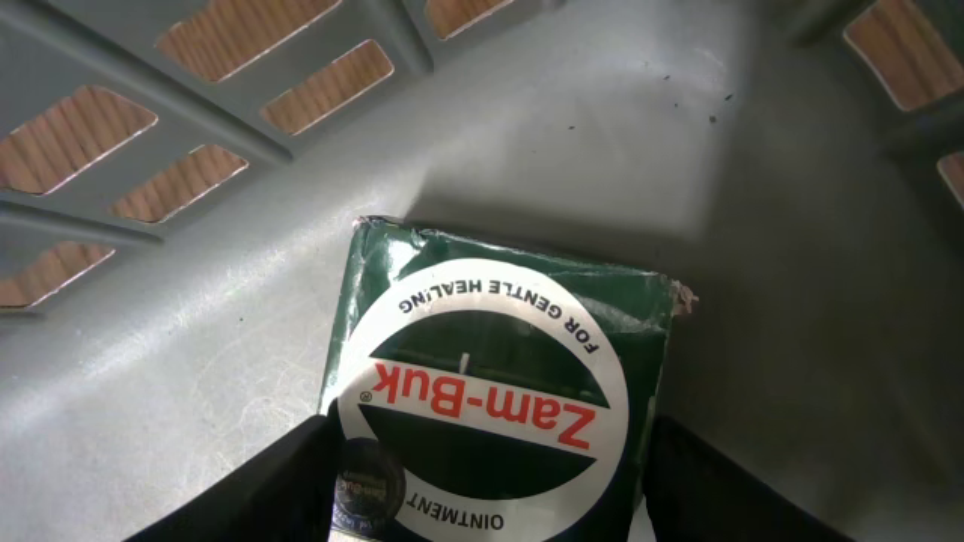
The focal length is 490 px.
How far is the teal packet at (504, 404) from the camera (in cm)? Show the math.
Actual size ≈ 5.8 cm
Endpoints: (326, 368), (646, 433)
Size in pixels = √((646 − 326)² + (433 − 368)²) = 327 px
Depth = focal length × actual size / size in pixels = 490 × 5.8 / 327 = 8.7 cm
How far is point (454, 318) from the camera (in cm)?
8.7
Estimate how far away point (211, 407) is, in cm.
12.3
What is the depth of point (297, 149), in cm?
10.5
